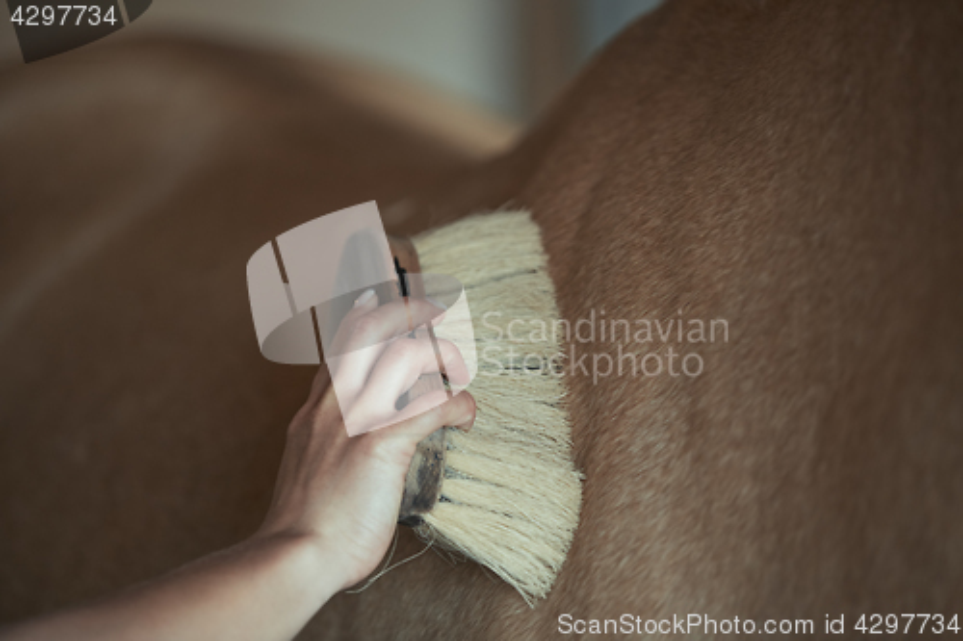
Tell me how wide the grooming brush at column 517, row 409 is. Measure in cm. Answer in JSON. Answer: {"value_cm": 8.7}
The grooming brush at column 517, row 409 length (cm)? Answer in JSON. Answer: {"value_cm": 21.8}
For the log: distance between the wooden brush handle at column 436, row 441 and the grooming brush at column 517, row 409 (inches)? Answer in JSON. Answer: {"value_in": 2.5}
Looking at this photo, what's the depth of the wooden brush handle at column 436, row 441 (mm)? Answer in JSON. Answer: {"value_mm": 618}
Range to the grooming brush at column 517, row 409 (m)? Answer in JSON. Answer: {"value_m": 0.663}
